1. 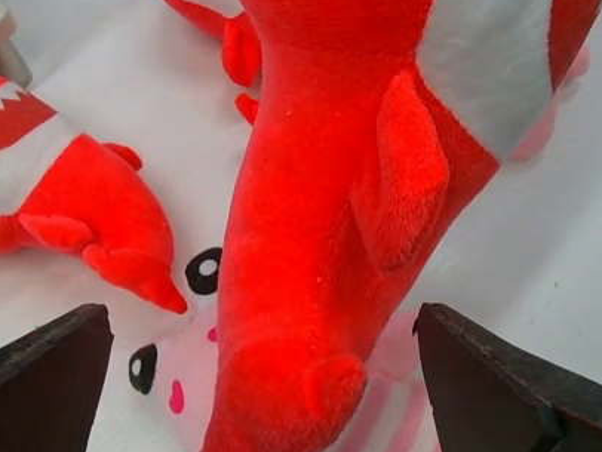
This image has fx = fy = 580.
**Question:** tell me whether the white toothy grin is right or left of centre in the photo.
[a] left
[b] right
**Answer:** [a] left

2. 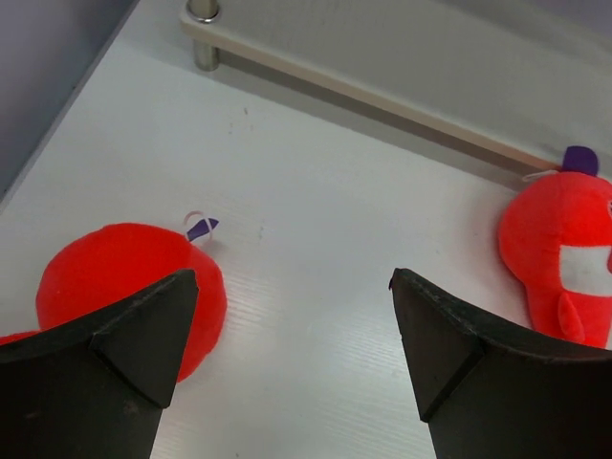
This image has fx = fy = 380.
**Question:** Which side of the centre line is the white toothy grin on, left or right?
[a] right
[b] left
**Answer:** [a] right

